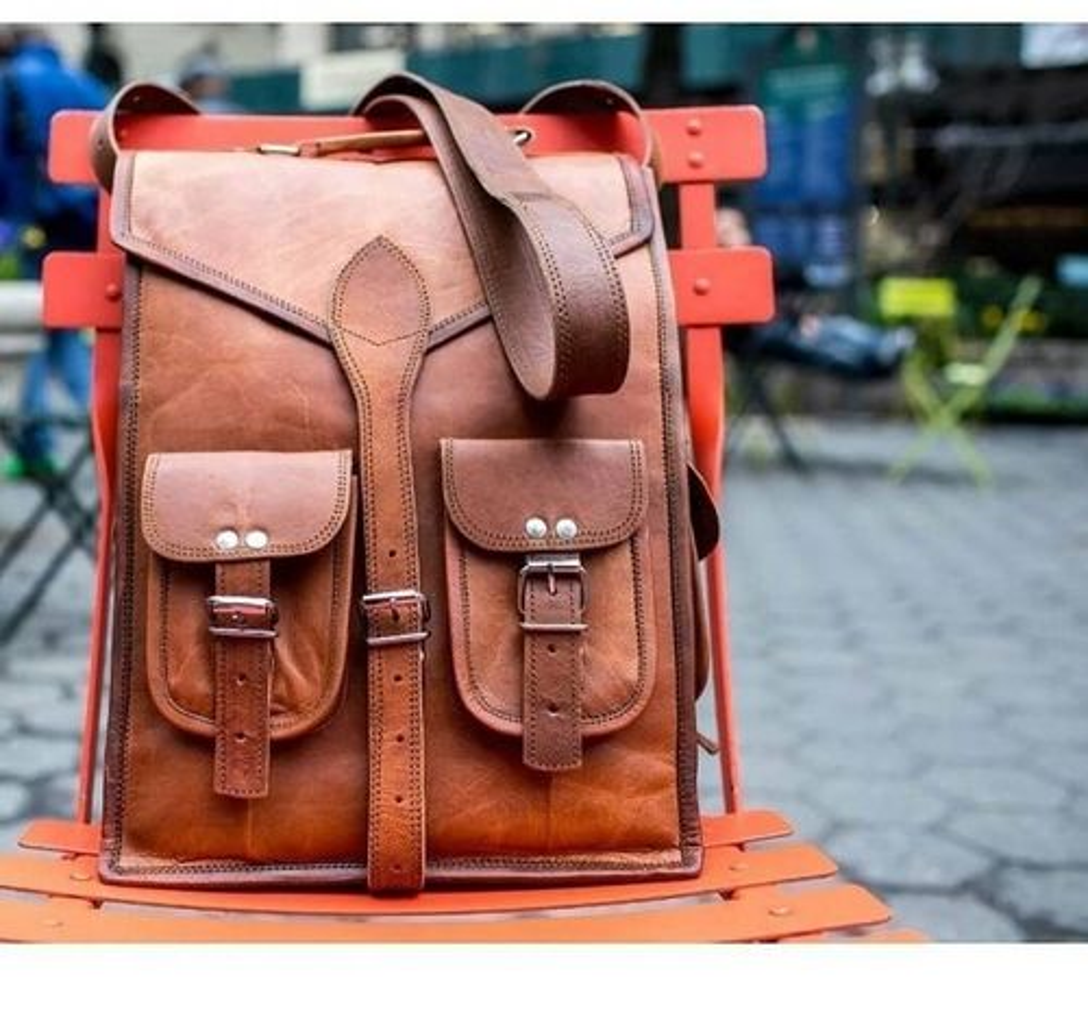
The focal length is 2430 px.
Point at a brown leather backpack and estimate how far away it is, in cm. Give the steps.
Pixel: (401, 512)
Edges: (381, 88), (414, 884)
Apparent size = sqrt((414 - 381)**2 + (884 - 88)**2) = 797 px
Physical size ~ 41.8 cm
Depth = focal length * physical size / apparent size = 2430 * 41.8 / 797 = 127.4 cm
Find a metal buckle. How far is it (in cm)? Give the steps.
Pixel: (551, 573)
Edges: (549, 555), (558, 631)
Apparent size = sqrt((558 - 549)**2 + (631 - 555)**2) = 77 px
Physical size ~ 4.0 cm
Depth = focal length * physical size / apparent size = 2430 * 4.0 / 77 = 126.2 cm
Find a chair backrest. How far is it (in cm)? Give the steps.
Pixel: (690, 264)
Edges: (51, 323), (769, 283)
Apparent size = sqrt((769 - 51)**2 + (323 - 283)**2) = 719 px
Physical size ~ 43.5 cm
Depth = focal length * physical size / apparent size = 2430 * 43.5 / 719 = 147.0 cm
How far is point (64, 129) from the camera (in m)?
1.431
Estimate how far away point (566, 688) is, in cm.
125.9
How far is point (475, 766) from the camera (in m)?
1.272
